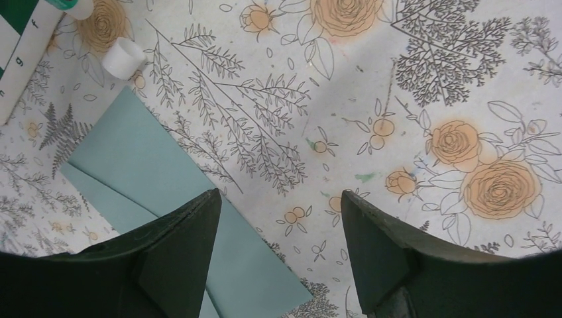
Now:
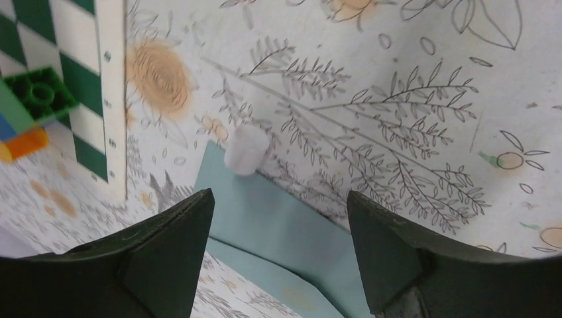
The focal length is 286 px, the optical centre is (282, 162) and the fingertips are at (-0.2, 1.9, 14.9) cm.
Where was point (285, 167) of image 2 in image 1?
[183, 123]
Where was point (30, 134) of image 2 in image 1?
out of view
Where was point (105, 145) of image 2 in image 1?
[9, 61]
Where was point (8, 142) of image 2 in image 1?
out of view
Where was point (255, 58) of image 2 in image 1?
[186, 35]
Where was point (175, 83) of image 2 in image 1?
[114, 30]
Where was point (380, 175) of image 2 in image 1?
[247, 143]
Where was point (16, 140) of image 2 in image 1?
out of view
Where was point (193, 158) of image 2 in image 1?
[104, 98]
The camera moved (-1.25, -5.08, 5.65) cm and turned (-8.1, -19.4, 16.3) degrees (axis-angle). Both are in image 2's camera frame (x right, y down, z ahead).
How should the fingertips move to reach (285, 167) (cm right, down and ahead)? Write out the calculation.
Match in image 1: (183, 123)
Lens distortion: small
With the camera's turn undone = (183, 123) rotated by (8.1, 19.4, -16.3) degrees = (269, 100)
Shift in y = 100 - 167 = -67 px
Pixels from centre = 100 - 162 = -62 px
Depth = (focal length · move down - pixels from centre · move ahead) / shift = (286 · (-5.08) - (-62) · 5.65) / (-67) = (-1452.88 - (-350.3)) / (-67) = -1102.58 / (-67) = 16.5 cm
Right of the camera = (x - centre x) · depth / focal length = (285 - 282) · 16.5 / 286 = 0.2 cm
Down from the camera = (y - centre y) · depth / focal length = (167 - 162) · 16.5 / 286 = 0.3 cm
Offset = (right, down, depth) - fingertips = (0.2, 0.3, 16.5) - (-0.2, 1.9, 14.9) = (0.4, -1.6, 1.6) cm
Between the fingers? no
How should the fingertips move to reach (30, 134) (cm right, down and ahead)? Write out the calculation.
Match in image 1: out of view, so can't triangulate
Depth ≈ 25.0 cm
Right of the camera ≈ -22.3 cm
Down from the camera ≈ -2.5 cm
Offset = (right, down, depth) - fingertips = (-22.3, -2.5, 25.0) - (-0.2, 1.9, 14.9) = (-22.1, -4.4, 10.1) cm
Between the fingers? no
